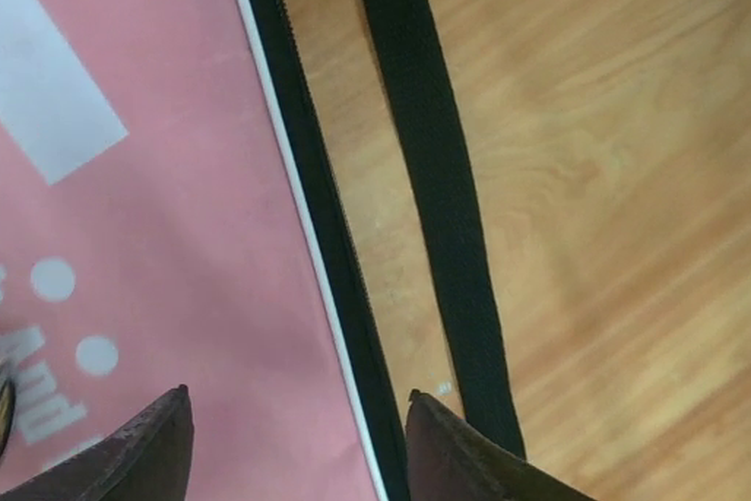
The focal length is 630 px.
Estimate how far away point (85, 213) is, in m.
0.166
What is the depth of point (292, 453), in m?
0.193
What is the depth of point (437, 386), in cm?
21.2
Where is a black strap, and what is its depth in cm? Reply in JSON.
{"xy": [441, 194], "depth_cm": 19.6}
